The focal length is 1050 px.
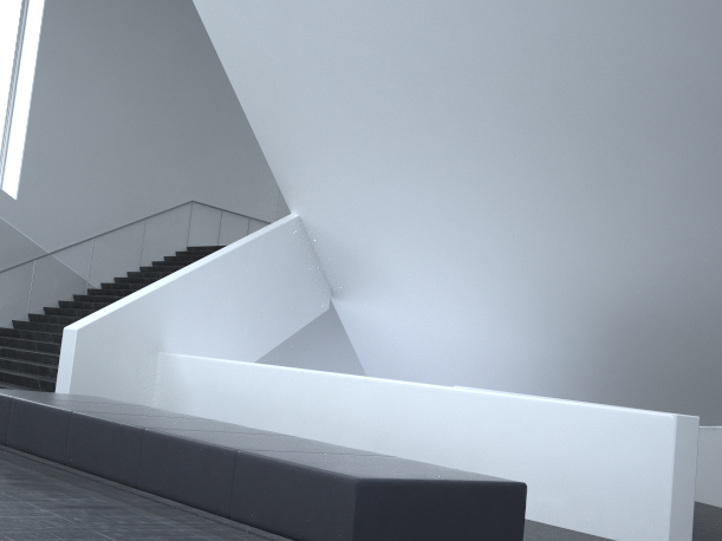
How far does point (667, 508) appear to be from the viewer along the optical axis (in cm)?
866

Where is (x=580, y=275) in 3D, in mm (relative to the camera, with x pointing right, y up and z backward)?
(2680, -59, -13127)

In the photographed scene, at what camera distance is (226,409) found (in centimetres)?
1326

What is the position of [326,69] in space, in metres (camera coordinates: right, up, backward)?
(-0.46, 2.69, -13.90)

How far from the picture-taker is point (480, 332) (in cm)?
1642

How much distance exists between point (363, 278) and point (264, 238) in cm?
205

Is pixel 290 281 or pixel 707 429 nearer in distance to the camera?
pixel 707 429

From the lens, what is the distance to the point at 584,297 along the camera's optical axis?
13.4 meters

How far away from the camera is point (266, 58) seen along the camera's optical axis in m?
14.9

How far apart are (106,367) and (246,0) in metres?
5.30

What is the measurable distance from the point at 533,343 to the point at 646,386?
1.92m

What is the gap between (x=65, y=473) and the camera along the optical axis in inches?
330

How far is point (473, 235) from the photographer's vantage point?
14.3m

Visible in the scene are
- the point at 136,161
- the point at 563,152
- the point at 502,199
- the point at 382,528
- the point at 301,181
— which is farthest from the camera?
the point at 136,161

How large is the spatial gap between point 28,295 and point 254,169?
25.9ft

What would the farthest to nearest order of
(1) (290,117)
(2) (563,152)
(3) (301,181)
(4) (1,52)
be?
(4) (1,52) > (3) (301,181) > (1) (290,117) > (2) (563,152)

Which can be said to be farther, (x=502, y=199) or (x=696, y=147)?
(x=502, y=199)

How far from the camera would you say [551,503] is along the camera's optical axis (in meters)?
9.47

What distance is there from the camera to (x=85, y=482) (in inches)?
320

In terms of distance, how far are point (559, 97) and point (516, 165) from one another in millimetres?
1583

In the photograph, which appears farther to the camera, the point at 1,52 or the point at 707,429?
the point at 1,52

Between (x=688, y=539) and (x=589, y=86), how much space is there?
4.35m

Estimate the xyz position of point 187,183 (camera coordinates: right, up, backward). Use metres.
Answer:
(-4.10, 2.05, -24.48)
